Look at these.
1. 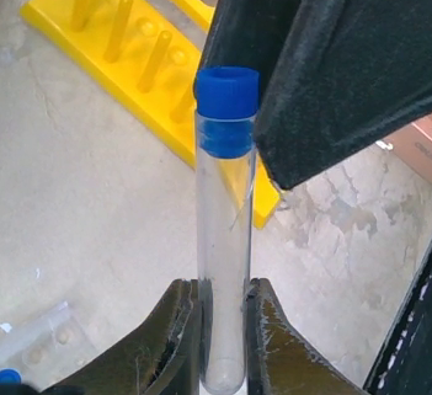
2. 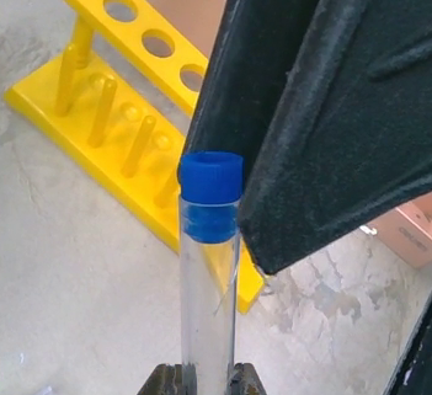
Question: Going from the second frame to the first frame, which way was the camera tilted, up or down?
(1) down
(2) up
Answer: (1) down

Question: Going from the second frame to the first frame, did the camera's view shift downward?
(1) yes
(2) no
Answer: (1) yes

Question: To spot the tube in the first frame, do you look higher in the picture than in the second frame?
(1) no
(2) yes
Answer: (2) yes

